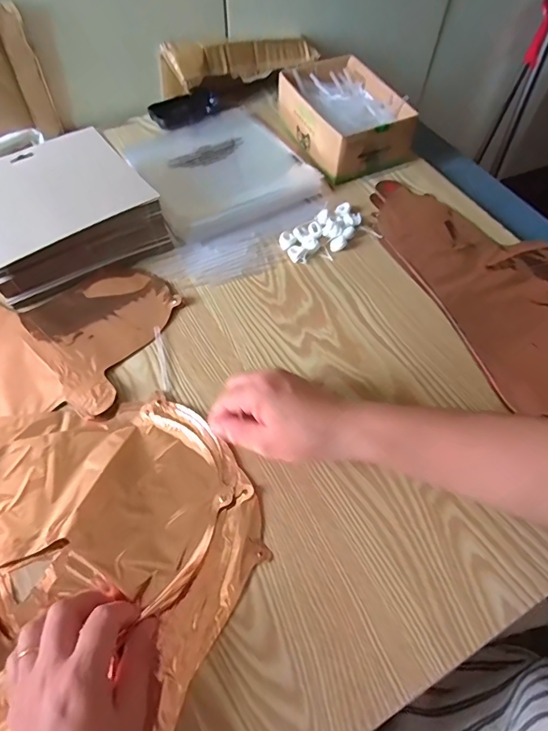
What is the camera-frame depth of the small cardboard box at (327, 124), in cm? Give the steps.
Opposite edges: (296, 66), (394, 165)
Physical span across the view ≈ 20.4 cm
Span in pixels = √((394 - 296)² + (165 - 66)²) = 139 px
Focal length ≈ 440 px
Depth = focal length × physical span / span in pixels = 440 × 20.4 / 139 = 64.6 cm
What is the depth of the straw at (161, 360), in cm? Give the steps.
Opposite edges: (157, 326), (167, 394)
Physical span across the view ≈ 7.1 cm
Span in pixels = √((167 - 157)² + (394 - 326)²) = 69 px
Depth = focal length × physical span / span in pixels = 440 × 7.1 / 69 = 45.3 cm
